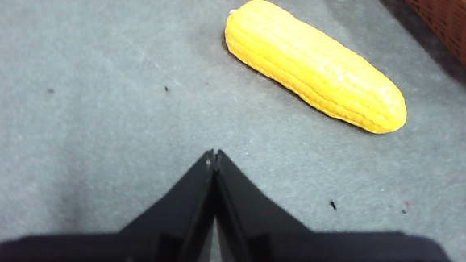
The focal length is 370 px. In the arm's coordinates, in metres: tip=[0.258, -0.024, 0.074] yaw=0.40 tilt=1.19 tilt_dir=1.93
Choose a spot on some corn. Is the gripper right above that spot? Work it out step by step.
Corn: pixel (313, 66)
Where the gripper would land: (199, 244)
Offset right in the picture ≈ 0.067 m
Offset up in the picture ≈ 0.101 m
Picture right, in the arm's axes = (cos(yaw), sin(yaw)) = (cos(0.40), sin(0.40)) = (0.921, 0.389)
Picture up, in the arm's axes = (-sin(yaw), cos(yaw)) = (-0.389, 0.921)
Move = offset right × picture right + offset up × picture up = 0.067 × (0.921, 0.389) + 0.101 × (-0.389, 0.921) = (0.022, 0.119) m
New position = tip + move = (0.258, -0.024) + (0.022, 0.119) = (0.280, 0.095) m
Distance to move = √(0.022² + 0.119²) = 0.121 m
Lined up (within 0.02 m)? 0.121 ≥ 0.02, so no
